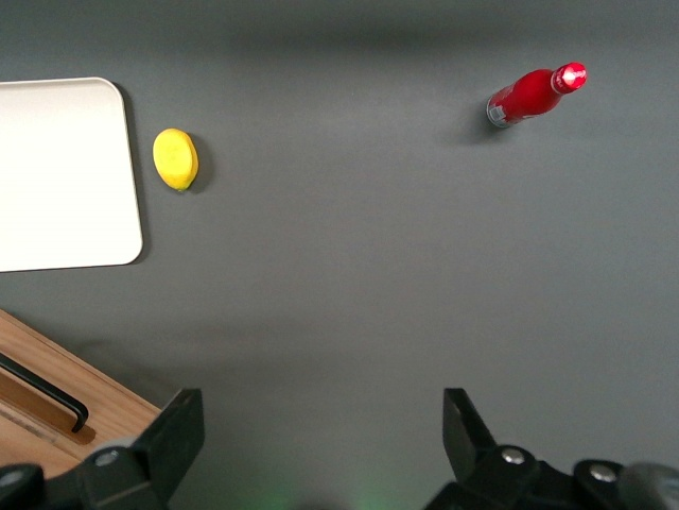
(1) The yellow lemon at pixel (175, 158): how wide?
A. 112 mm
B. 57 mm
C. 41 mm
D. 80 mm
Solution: B.
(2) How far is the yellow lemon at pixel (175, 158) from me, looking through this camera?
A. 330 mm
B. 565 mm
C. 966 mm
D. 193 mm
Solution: B.
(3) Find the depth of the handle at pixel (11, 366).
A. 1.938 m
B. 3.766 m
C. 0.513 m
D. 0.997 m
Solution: C.
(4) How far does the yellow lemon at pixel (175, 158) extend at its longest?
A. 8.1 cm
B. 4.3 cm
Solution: A.
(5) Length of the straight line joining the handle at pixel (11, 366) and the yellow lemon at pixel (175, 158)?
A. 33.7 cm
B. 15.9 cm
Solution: A.
